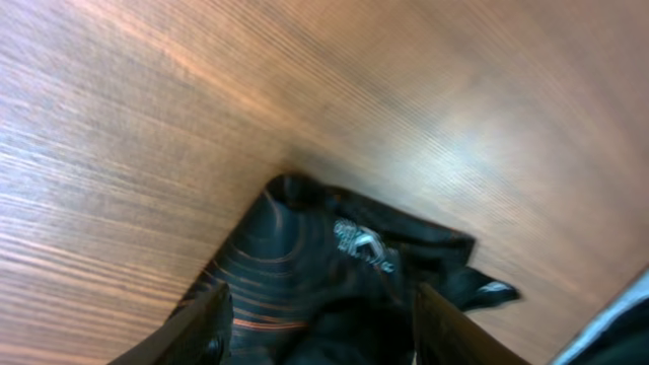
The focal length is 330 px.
[request] Any idea how far point (280, 150) is from point (596, 37)?
A. 0.134 m B. 0.071 m C. 0.251 m
[reply] C.
[request] Is point (278, 236) less than 0.5 m out from the lens?
A. Yes B. No
[reply] A.
[request] What distance is point (357, 295) from the camera at?
A. 0.269 m B. 0.495 m
[reply] A.
[request] Let me know whether point (280, 150) is farther from the camera than 0.46 m.
A. Yes B. No
[reply] B.
[request] What's the 3D distance point (278, 236) to point (422, 99)?
A. 0.065 m B. 0.134 m C. 0.277 m
[reply] B.
[request] Judging from the image, how far is point (37, 250) from point (413, 30)?
A. 0.254 m B. 0.175 m
[reply] A.
[request] which is deeper point (596, 37) or point (413, 30)
A. point (596, 37) B. point (413, 30)
[reply] A.
[request] What's the depth to point (422, 99)?
A. 0.221 m B. 0.346 m
[reply] A.
